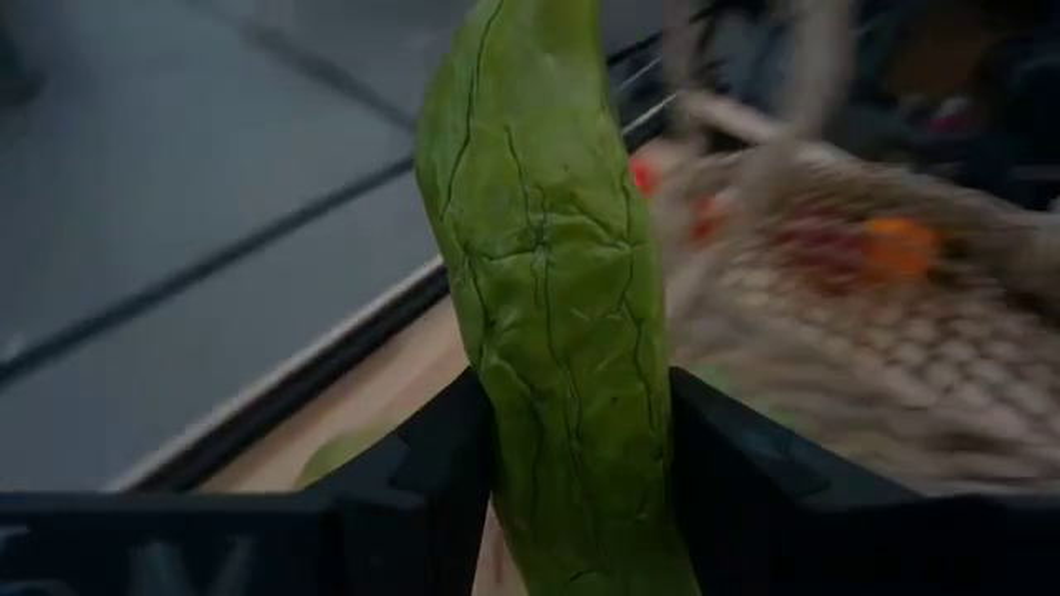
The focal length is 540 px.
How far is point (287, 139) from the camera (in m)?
2.149
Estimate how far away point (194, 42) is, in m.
2.542
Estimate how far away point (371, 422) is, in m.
0.392
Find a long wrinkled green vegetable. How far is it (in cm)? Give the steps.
Position in the image: (547, 249)
Edges: (458, 328), (658, 281)
Size in pixels = sqrt((658 - 458)^2 + (328 - 281)^2) = 205 px
Real size: about 3.3 cm
Distance from the camera = focal length * real size / size in pixels = 540 * 3.3 / 205 = 8.7 cm
